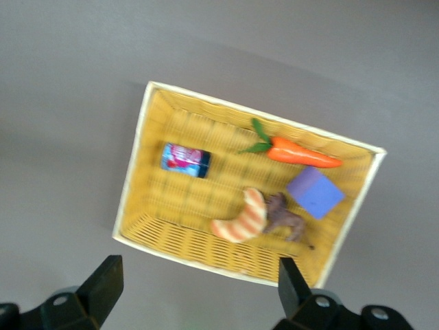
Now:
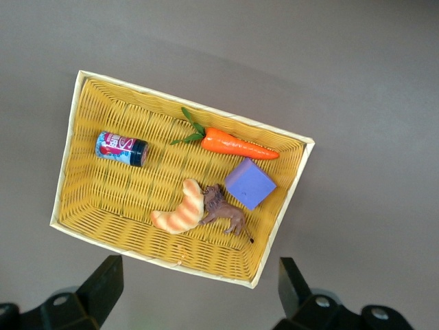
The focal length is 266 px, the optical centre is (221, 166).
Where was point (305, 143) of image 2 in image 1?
[375, 152]
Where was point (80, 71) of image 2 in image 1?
[150, 82]
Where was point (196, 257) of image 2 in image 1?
[258, 265]
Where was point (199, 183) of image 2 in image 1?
[261, 191]
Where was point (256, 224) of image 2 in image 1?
[315, 230]
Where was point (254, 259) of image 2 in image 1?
[316, 266]
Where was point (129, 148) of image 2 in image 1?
[197, 161]
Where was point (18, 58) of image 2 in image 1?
[76, 67]
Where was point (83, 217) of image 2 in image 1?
[142, 228]
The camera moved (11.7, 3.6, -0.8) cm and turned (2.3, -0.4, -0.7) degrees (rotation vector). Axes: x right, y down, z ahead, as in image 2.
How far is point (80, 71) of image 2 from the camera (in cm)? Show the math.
Same point in image 1: (150, 82)
Lens distortion: small
Without the rotation = (150, 82) rotated by (-2.3, 0.4, 0.7) degrees = (154, 93)
Shift in x = 154 − 80 = 74 px
Pixels from centre = 154 − 221 = -67 px
Depth = (focal length × move right − pixels from centre × move ahead) ÷ shift = (266 × 11.7 − (-67) × (-0.8)) ÷ 74 = (3112.2 − 53.6) ÷ 74 = 3058.6 ÷ 74 = 41.3 cm
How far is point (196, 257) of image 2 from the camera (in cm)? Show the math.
Same point in image 1: (258, 265)
Lens distortion: small
Without the rotation = (258, 265) rotated by (-2.3, 0.4, 0.7) degrees = (259, 278)
Shift in x = 259 − 196 = 63 px
Pixels from centre = 259 − 221 = 38 px
Depth = (focal length × move right − pixels from centre × move ahead) ÷ shift = (266 × 11.7 − 38 × (-0.8)) ÷ 63 = (3112.2 − (-30.4)) ÷ 63 = 3142.6 ÷ 63 = 49.9 cm
